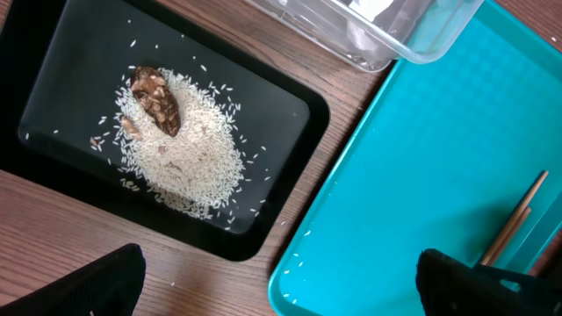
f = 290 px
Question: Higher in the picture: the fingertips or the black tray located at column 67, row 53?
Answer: The black tray located at column 67, row 53.

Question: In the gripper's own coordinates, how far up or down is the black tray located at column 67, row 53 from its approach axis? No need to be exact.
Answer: Up: 5 cm.

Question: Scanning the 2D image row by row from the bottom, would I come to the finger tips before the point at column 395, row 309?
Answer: No.

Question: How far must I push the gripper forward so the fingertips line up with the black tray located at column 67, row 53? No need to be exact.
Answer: 20 cm.

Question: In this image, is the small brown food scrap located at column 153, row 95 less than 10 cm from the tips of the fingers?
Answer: No.

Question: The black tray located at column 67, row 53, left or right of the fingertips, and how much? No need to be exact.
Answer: Left: 20 cm.

